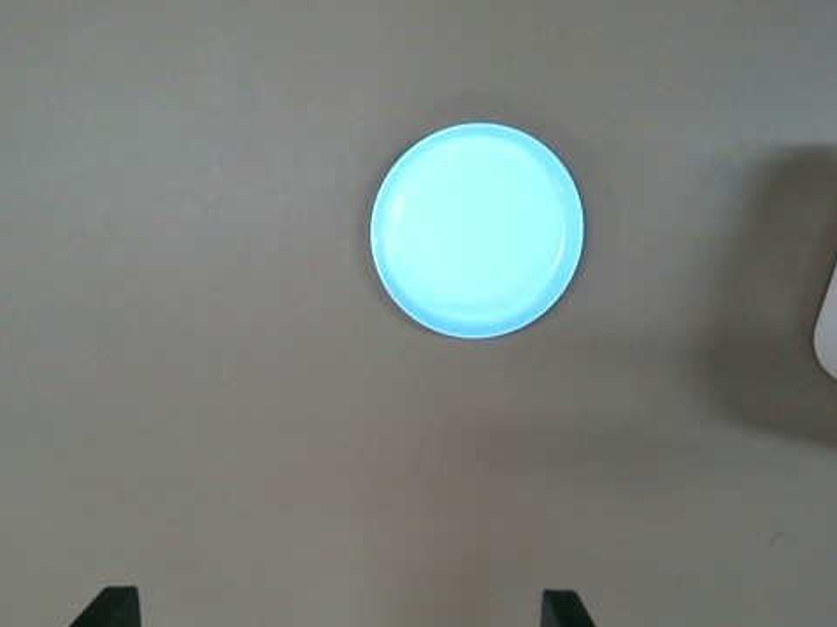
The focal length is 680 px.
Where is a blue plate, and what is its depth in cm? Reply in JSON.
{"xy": [476, 230], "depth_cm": 60.8}
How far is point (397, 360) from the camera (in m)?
0.642
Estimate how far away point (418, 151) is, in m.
0.591
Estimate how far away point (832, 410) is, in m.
0.626
